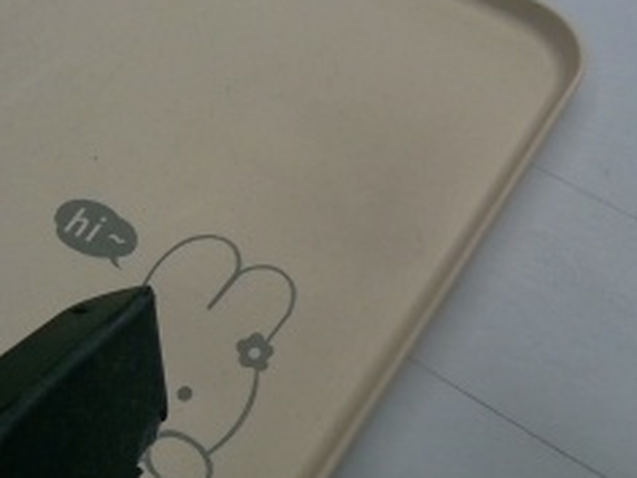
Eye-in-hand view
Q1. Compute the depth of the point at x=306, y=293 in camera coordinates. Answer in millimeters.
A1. Around 197 millimeters.

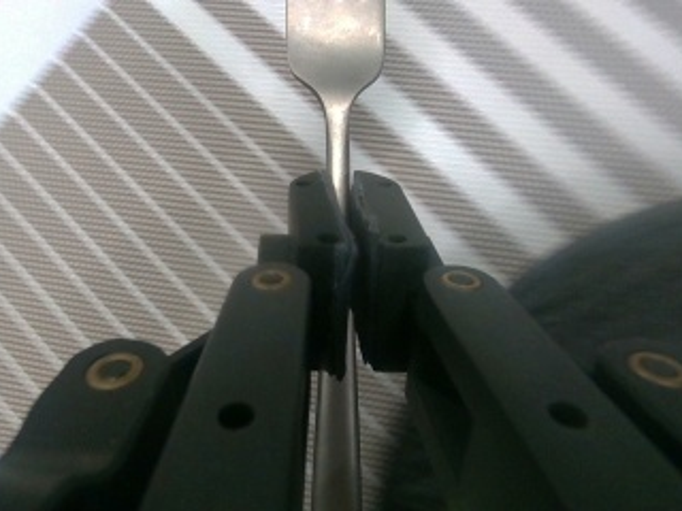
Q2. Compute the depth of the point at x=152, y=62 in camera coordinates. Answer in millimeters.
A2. Around 158 millimeters.

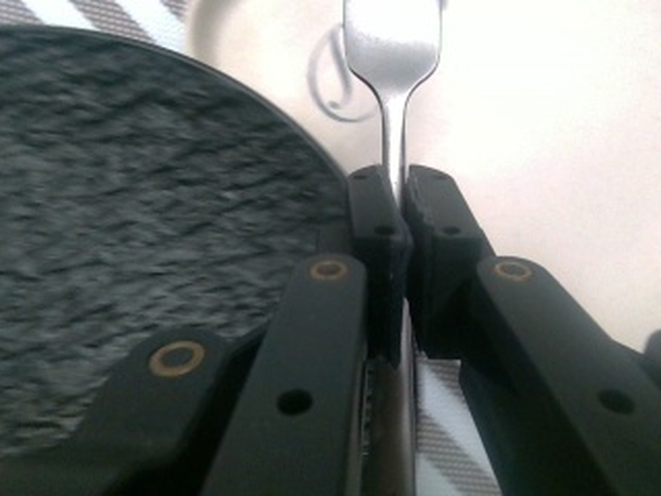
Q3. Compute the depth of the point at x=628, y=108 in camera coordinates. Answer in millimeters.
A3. Around 168 millimeters.

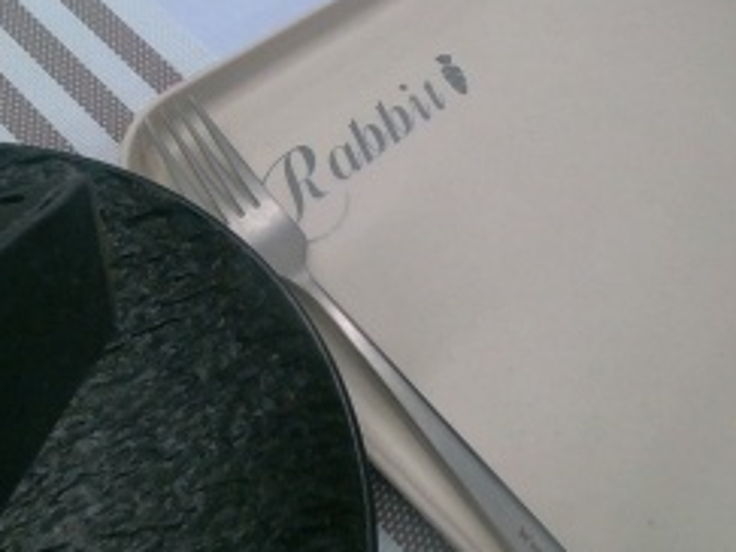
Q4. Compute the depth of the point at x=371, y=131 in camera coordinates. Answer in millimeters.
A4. Around 228 millimeters.

